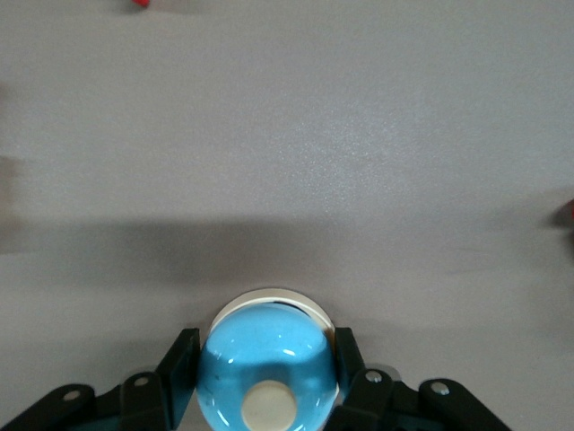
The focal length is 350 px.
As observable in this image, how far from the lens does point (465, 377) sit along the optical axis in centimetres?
16.9

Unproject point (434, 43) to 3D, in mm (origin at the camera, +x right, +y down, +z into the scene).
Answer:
(68, -81, 162)

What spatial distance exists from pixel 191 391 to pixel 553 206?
18.7 cm

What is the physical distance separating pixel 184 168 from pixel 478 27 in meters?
0.153

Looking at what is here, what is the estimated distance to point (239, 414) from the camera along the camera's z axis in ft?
0.419

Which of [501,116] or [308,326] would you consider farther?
[501,116]

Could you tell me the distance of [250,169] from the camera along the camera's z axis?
160 mm

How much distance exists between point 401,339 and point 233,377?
3.31 inches

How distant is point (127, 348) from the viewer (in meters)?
0.161

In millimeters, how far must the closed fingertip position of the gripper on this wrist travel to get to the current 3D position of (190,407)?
48

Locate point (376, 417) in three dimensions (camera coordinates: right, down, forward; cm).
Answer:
(2.2, 5.1, 8.7)

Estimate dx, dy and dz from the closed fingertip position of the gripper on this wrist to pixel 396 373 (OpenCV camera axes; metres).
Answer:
(0.063, 0.016, 0.003)

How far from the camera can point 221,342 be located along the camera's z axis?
137mm

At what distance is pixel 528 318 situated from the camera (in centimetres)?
16.9

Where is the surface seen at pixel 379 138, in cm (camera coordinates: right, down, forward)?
(4.3, -3.7, 16.2)

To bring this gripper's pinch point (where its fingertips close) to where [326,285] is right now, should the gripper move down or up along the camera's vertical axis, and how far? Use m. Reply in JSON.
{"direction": "up", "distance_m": 0.027}

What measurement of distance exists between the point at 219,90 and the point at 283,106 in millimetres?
30

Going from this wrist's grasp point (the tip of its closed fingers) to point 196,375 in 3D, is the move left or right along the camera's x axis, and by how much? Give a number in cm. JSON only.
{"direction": "left", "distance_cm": 2.7}

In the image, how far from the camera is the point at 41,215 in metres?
0.156

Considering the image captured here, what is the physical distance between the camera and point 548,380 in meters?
0.171

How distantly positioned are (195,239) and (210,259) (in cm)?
1.1

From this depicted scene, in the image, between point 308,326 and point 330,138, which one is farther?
point 330,138

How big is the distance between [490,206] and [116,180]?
0.176m

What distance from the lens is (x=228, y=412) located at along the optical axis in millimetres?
129

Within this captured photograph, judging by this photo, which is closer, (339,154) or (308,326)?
(308,326)
